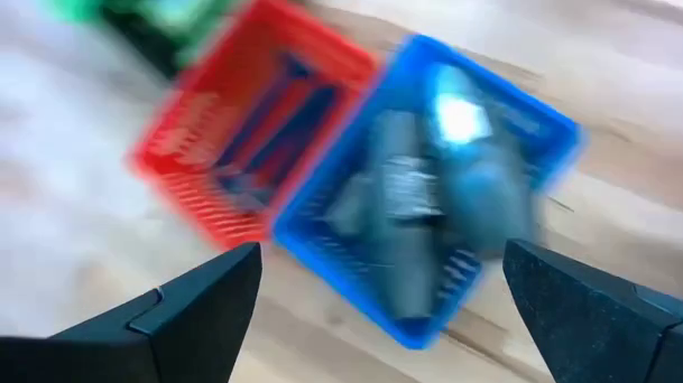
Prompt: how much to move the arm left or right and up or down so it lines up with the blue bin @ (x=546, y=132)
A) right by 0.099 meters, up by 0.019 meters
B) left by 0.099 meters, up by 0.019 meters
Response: A) right by 0.099 meters, up by 0.019 meters

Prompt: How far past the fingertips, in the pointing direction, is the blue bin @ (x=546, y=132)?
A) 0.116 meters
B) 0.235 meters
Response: A) 0.116 meters

